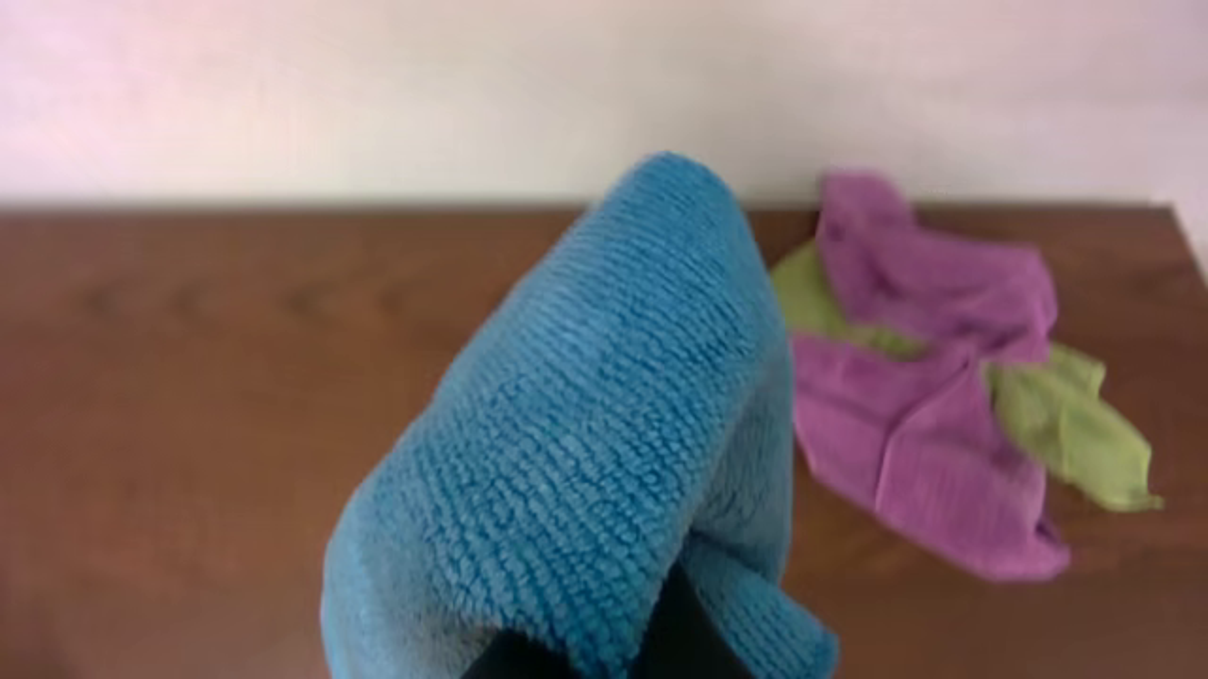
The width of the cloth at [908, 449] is 12.6 cm.
